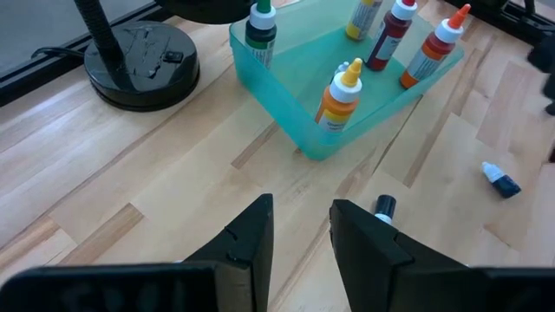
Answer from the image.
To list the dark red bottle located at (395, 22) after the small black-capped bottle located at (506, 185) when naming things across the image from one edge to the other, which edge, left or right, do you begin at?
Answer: Right.
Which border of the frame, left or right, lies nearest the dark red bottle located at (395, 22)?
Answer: Right.
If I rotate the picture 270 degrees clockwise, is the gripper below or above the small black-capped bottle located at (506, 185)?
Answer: Below.
